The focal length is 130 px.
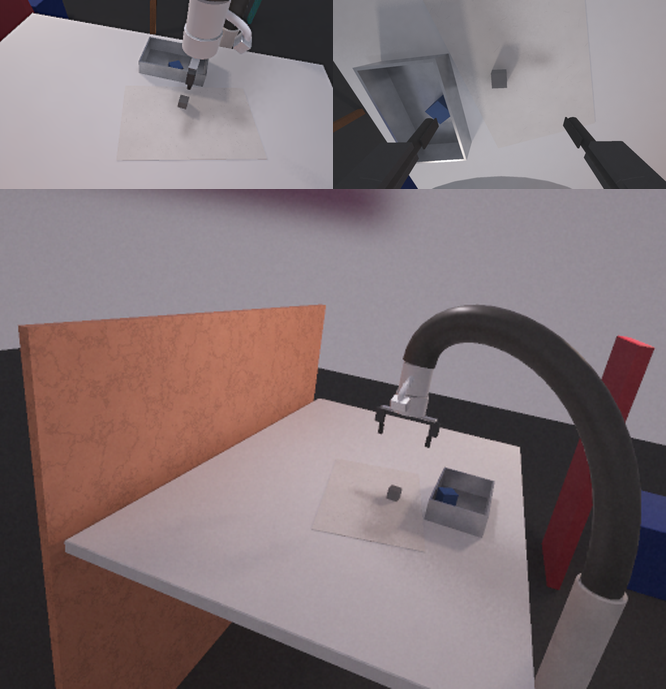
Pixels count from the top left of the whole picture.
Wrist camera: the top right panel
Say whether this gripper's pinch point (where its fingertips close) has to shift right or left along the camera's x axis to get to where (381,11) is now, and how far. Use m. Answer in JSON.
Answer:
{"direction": "left", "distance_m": 0.198}

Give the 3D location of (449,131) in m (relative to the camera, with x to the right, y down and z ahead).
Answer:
(-0.122, 0.092, 0.320)

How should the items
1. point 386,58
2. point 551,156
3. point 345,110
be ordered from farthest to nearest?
point 345,110, point 551,156, point 386,58

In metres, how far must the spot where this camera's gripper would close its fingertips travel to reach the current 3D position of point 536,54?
0.17

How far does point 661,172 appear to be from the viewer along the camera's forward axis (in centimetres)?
37.3

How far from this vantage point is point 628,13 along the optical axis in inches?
8.42

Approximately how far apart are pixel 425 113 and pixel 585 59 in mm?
352

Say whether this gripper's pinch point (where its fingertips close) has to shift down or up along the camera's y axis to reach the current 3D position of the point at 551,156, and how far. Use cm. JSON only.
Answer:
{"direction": "down", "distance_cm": 14.3}

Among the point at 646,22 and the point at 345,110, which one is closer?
the point at 646,22

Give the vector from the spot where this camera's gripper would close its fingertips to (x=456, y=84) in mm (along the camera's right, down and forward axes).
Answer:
(-90, -44, 155)

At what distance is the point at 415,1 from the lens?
0.21 metres

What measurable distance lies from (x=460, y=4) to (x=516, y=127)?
26.5 centimetres

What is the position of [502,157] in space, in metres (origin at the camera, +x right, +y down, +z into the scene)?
(0.008, 0.173, 0.359)

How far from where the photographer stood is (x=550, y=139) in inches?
12.91

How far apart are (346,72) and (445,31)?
0.23 meters

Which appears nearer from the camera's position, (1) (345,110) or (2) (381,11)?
(2) (381,11)

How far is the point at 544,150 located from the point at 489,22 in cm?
32.7

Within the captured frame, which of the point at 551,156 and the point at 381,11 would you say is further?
the point at 551,156

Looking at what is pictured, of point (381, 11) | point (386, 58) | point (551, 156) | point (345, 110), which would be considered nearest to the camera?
point (381, 11)

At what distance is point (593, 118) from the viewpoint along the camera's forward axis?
0.978ft

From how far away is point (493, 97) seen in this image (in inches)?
11.01

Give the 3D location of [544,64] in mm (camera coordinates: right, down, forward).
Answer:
(86, -57, 248)

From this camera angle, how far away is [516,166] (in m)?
0.37

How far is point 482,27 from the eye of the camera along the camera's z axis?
8.82 inches

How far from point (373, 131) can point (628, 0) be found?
6.271 feet

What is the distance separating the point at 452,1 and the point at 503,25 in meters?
0.09

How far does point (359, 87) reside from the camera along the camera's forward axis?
0.910 feet
